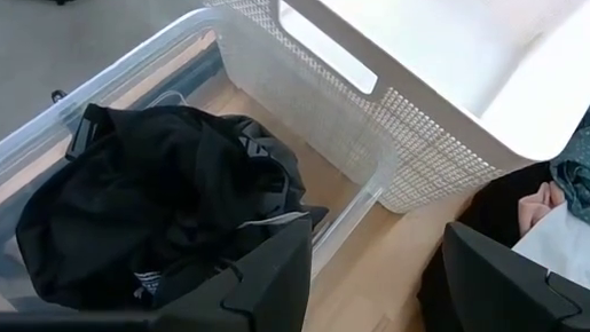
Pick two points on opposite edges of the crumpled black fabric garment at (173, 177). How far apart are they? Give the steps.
True size ≈ 20.6 cm
Endpoints: (24, 261), (264, 127)
Apparent size = sqrt((264 - 24)^2 + (261 - 127)^2) = 275 px
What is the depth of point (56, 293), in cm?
19.7
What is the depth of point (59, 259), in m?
0.201
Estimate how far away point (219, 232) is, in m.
0.209
